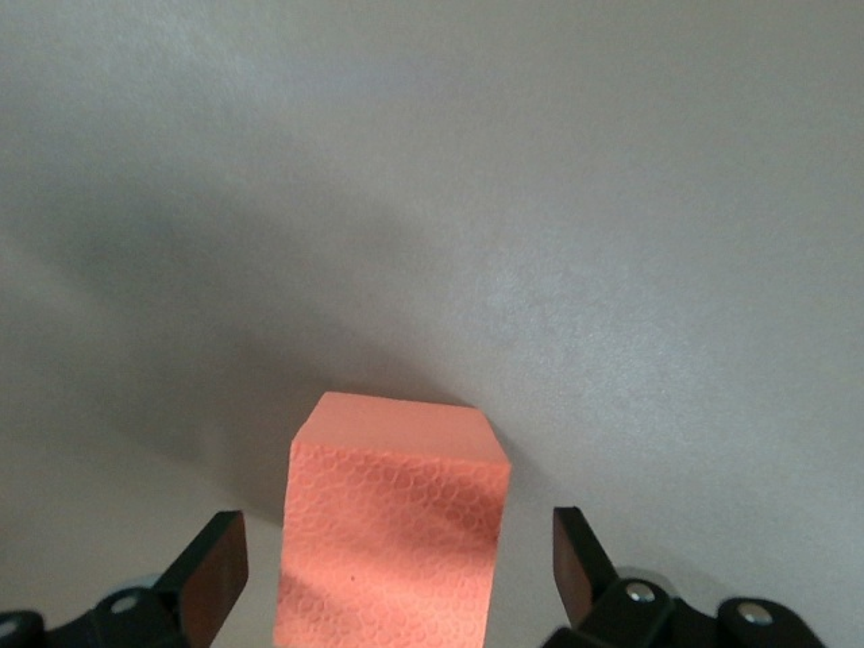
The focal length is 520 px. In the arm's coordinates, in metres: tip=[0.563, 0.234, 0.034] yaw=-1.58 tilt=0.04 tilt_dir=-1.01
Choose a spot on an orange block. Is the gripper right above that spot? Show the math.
Orange block: pixel (392, 520)
Spot straight below the gripper: (400, 516)
Error right in the image: about -0.001 m
Error up in the image: about 0.010 m
Image right, in the arm's axes = (cos(yaw), sin(yaw)) = (cos(-1.58), sin(-1.58)) = (-0.009, -1.000)
Image up, in the arm's axes = (-sin(yaw), cos(yaw)) = (1.000, -0.009)
Move = error right * image right + error up * image up = -0.001 * (-0.009, -1.000) + 0.010 * (1.000, -0.009) = (0.010, 0.001) m
Target = tip + move = (0.563, 0.234) + (0.010, 0.001) = (0.573, 0.235) m
Distance to move = sqrt(0.010^2 + 0.001^2) = 0.010 m
Lined up (within 0.02 m)? 0.010 < 0.02, so yes
